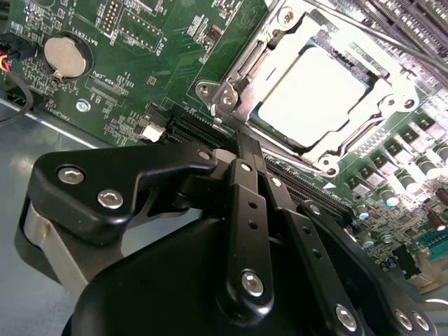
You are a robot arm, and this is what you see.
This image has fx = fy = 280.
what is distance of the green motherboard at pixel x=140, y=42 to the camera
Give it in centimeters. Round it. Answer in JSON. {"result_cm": 14}
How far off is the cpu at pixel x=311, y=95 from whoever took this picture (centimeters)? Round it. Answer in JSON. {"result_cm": 14}
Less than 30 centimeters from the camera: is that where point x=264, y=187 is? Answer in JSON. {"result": true}
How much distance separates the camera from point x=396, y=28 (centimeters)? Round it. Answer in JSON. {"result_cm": 12}
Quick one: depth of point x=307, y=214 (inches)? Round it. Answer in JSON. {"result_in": 4}
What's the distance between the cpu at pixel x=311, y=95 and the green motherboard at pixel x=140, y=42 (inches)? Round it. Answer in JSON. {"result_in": 3}
